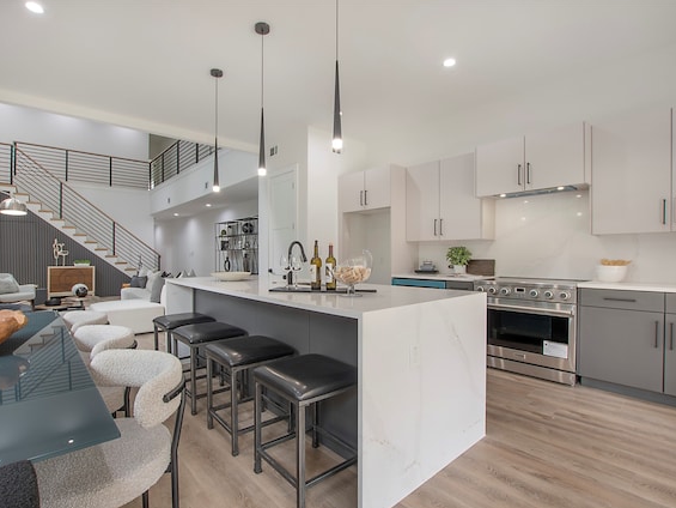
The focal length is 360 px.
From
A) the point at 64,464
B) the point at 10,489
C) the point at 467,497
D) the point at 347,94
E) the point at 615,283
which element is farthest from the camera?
the point at 347,94

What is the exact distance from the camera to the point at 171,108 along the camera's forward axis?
4.23 metres

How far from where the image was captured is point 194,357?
2.48 meters

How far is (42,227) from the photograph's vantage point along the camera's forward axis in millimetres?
8487

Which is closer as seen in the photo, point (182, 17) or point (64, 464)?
point (64, 464)

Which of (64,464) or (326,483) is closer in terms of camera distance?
(64,464)

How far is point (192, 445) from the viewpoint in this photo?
2.15m

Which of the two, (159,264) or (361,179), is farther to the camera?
(159,264)

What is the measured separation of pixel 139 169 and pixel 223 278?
993 centimetres

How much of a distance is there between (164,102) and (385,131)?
2891 millimetres

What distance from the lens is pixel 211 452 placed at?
2077 mm

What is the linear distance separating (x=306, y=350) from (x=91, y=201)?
1045 centimetres

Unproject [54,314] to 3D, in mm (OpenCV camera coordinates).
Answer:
(-1921, 409, 2334)

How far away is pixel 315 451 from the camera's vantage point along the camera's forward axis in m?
2.11

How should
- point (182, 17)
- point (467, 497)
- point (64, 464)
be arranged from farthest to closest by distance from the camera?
point (182, 17), point (467, 497), point (64, 464)

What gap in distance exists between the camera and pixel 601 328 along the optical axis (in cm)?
305

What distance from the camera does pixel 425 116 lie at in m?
4.64

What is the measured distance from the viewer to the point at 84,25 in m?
2.69

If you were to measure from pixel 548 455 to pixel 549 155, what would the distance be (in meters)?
2.60

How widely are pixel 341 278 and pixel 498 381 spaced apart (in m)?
2.14

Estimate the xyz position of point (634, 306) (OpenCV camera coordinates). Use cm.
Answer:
(232, 41, 289)

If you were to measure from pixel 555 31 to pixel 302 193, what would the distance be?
3151 mm

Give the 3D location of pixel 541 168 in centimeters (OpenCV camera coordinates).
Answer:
(193, -82, 348)
